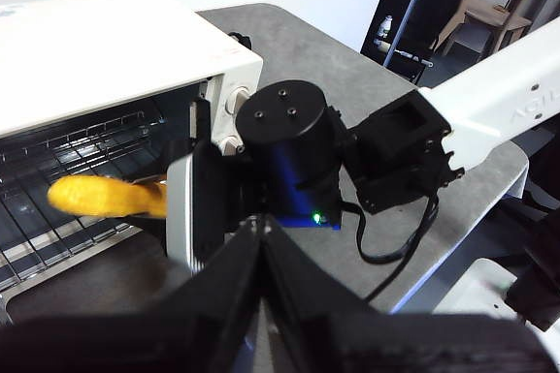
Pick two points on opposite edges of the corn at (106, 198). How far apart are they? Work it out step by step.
Real size ≈ 2.8 cm
Edge pixels: (106, 176), (106, 217)
Size in the image = 217 − 176 = 41 px
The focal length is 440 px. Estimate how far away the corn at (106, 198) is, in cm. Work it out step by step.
Distance from the camera = focal length × real size ÷ size in the image = 440 × 2.8 ÷ 41 = 30.0 cm
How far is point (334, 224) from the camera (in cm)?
35.3
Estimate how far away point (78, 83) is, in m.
0.394
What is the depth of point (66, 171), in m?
0.536
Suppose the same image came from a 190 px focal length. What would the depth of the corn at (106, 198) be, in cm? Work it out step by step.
Distance from the camera = focal length × real size ÷ size in the image = 190 × 2.8 ÷ 41 = 13.0 cm
